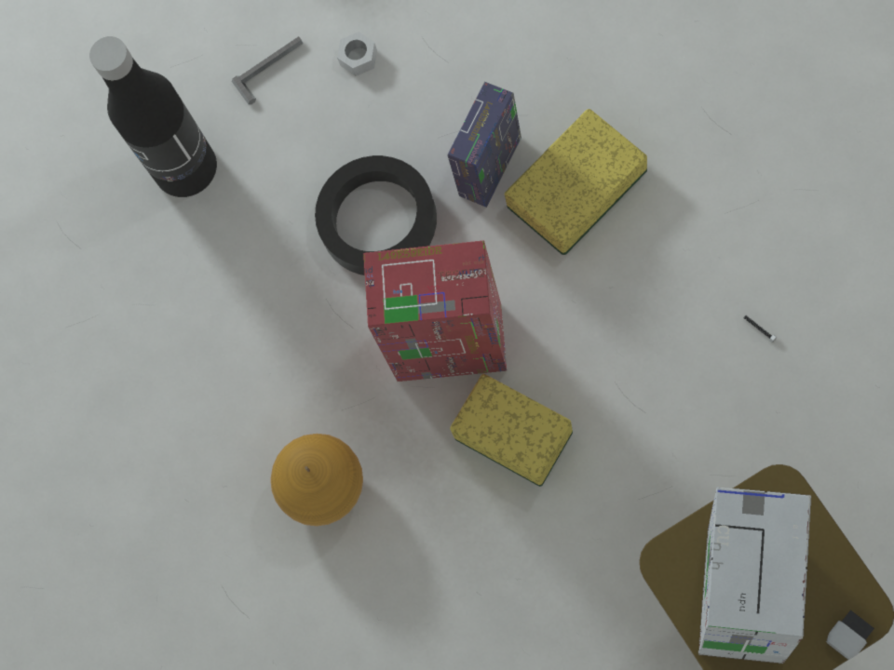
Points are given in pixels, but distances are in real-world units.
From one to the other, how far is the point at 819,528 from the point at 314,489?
40.2 centimetres

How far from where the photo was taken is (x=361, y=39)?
5.013 ft

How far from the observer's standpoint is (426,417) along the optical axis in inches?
56.47

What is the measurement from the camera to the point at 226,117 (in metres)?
1.539

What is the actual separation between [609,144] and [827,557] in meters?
0.420

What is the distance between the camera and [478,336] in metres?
1.336

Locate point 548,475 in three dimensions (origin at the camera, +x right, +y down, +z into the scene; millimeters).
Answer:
(85, 118, 1404)

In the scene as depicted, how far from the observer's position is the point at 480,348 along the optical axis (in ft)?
4.489

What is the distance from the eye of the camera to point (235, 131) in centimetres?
153.4

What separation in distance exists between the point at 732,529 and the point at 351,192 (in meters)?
0.556

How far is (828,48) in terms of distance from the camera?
149.2 centimetres

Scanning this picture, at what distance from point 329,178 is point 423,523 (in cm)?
32.0

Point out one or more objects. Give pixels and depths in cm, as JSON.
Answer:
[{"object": "hex key", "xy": [261, 67], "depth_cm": 154.2}, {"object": "box", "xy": [485, 144], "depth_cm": 139.8}]

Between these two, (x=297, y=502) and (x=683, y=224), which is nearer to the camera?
(x=297, y=502)

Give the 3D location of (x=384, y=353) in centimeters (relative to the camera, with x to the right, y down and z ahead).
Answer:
(-5.1, 1.5, 136.2)

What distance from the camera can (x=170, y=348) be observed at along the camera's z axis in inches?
58.24

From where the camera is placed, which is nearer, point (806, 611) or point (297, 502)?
point (806, 611)

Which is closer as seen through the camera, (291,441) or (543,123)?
(291,441)
